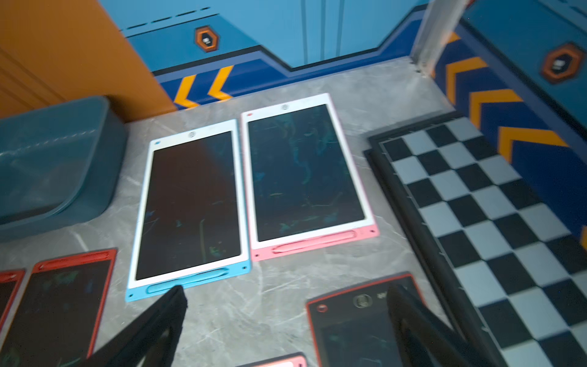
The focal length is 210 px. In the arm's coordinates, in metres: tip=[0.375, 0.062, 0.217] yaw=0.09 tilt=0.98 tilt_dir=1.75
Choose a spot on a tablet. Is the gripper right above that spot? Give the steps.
Tablet: pixel (308, 209)
Going straight down, the gripper lands at: (309, 301)
Error right in the image ≈ 0.005 m
Error up in the image ≈ 0.119 m
Image right, in the arm's axes = (cos(yaw), sin(yaw)) = (cos(0.09), sin(0.09)) = (0.996, 0.090)
Image up, in the arm's axes = (-sin(yaw), cos(yaw)) = (-0.090, 0.996)
Move = error right · image right + error up · image up = 0.005 · (0.996, 0.090) + 0.119 · (-0.090, 0.996) = (-0.006, 0.119) m
Goal = tip + move = (0.375, 0.062) + (-0.006, 0.119) = (0.369, 0.181) m
Length of the move = √((-0.006)² + 0.119²) = 0.119 m
Lined up (within 0.02 m)? 0.119 ≥ 0.02, so no
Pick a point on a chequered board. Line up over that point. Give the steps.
Chequered board: pixel (516, 259)
Going straight down, the gripper lands at: (309, 301)
Error right in the image ≈ 0.239 m
Error up in the image ≈ 0.041 m
Image right, in the arm's axes = (cos(yaw), sin(yaw)) = (cos(0.09), sin(0.09)) = (0.996, 0.090)
Image up, in the arm's axes = (-sin(yaw), cos(yaw)) = (-0.090, 0.996)
Move = error right · image right + error up · image up = 0.239 · (0.996, 0.090) + 0.041 · (-0.090, 0.996) = (0.234, 0.062) m
Goal = tip + move = (0.375, 0.062) + (0.234, 0.062) = (0.609, 0.124) m
Length of the move = √(0.234² + 0.062²) = 0.242 m
Lined up before moving (within 0.02 m)? 0.242 ≥ 0.02, so no
